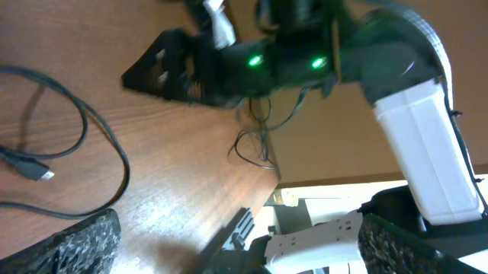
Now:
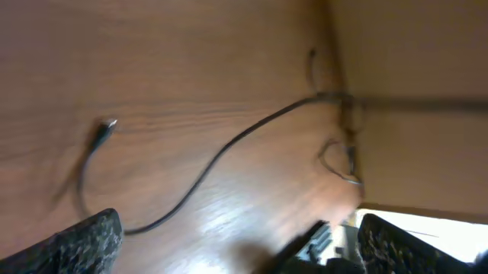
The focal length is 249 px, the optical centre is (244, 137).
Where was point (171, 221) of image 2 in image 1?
hidden
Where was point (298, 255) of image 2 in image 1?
[223, 246]
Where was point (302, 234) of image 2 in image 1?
[225, 225]
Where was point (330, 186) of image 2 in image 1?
[247, 174]
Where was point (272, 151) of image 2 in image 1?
[183, 150]
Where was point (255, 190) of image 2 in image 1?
[170, 193]
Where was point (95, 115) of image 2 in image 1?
out of view
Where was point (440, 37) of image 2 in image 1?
hidden
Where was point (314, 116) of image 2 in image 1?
[223, 110]
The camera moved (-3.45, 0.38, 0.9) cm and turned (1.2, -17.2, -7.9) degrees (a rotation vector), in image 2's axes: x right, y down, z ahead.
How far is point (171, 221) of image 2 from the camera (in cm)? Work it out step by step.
Match in image 1: hidden, so can't triangulate
Estimated depth ≈ 36.9 cm
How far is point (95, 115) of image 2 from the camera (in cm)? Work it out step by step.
Match in image 1: out of view, so can't triangulate
Estimated depth ≈ 31.1 cm
